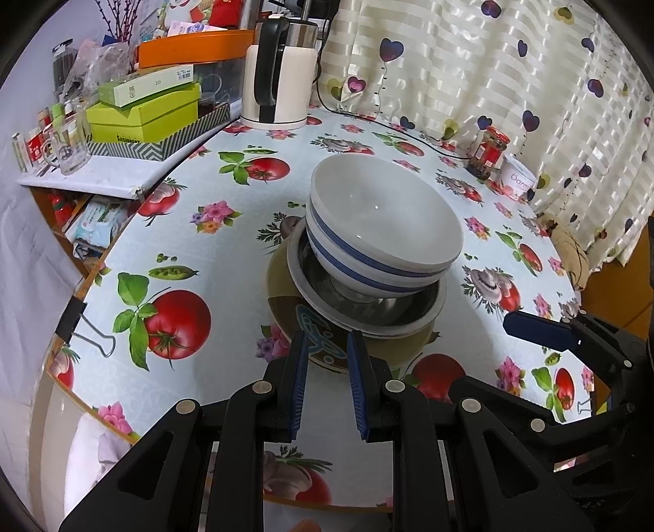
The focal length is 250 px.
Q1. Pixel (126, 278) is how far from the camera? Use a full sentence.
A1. Pixel (126, 278) has a depth from the camera of 20.1 cm.

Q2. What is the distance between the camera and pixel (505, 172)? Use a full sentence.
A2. Pixel (505, 172) appears at a camera distance of 47.7 cm.

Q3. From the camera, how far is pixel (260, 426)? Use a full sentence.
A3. The distance between the lens and pixel (260, 426) is 6.5 cm.

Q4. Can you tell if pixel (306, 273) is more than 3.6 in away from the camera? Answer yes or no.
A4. Yes.

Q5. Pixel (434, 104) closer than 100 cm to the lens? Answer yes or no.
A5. Yes.

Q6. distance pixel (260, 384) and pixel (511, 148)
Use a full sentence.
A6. The actual distance between pixel (260, 384) and pixel (511, 148) is close to 84.3 cm.

